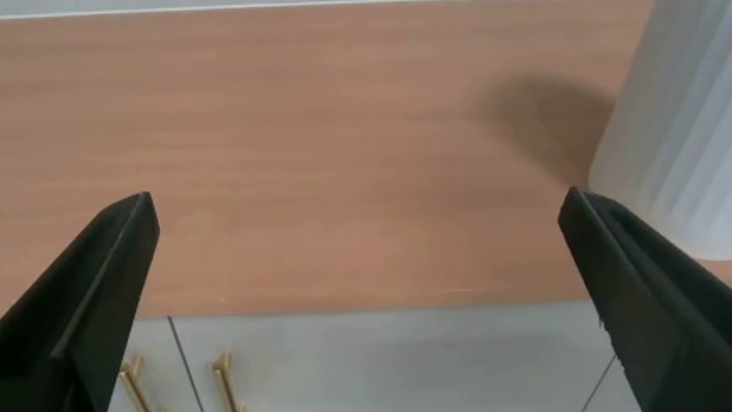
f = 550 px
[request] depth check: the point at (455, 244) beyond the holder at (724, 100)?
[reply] yes
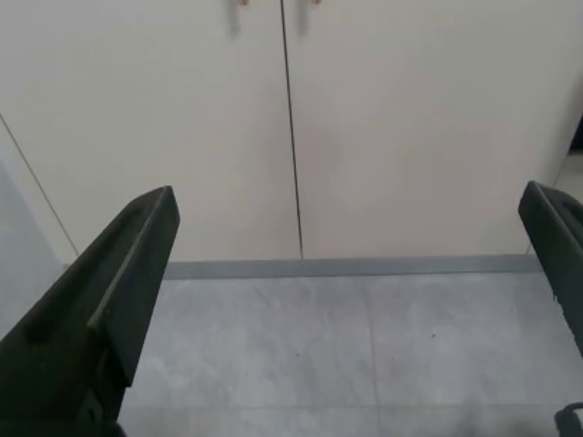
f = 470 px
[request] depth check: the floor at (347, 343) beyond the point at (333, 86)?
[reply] yes
